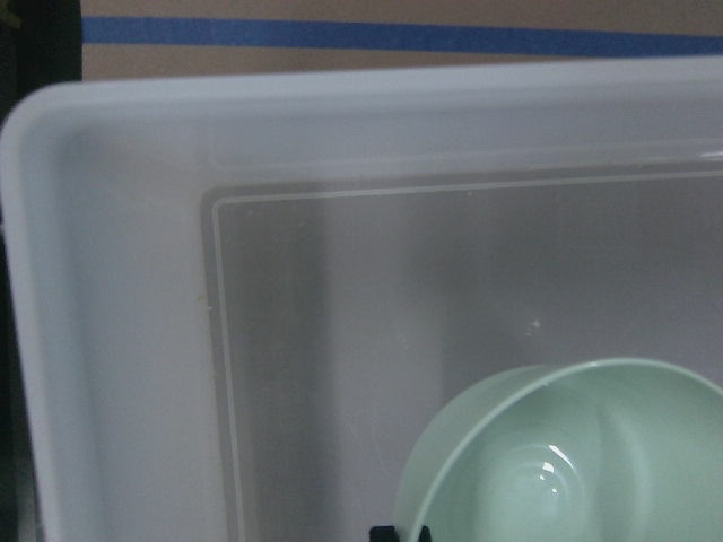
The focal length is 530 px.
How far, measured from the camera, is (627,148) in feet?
0.679

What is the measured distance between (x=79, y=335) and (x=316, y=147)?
0.117 metres

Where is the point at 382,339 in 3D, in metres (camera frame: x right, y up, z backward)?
(0.008, -0.026, -0.208)

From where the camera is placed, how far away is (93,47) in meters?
0.196

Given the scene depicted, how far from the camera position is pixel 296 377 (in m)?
0.208

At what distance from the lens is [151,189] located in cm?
20.0

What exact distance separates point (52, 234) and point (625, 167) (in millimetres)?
223

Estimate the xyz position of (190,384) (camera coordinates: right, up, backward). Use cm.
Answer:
(-6.7, -4.3, -20.7)

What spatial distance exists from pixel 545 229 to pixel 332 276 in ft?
0.281

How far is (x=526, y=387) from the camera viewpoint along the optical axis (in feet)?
0.570

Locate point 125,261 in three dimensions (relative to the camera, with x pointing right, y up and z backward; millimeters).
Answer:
(-91, 5, -202)

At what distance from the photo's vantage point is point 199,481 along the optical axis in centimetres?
21.0

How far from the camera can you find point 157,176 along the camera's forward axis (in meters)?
0.200

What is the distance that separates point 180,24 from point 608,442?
226mm

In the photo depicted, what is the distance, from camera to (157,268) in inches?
7.98

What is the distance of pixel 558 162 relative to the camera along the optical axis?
0.206 m

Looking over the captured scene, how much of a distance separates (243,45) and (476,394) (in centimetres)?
15.5

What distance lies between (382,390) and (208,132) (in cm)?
12.1
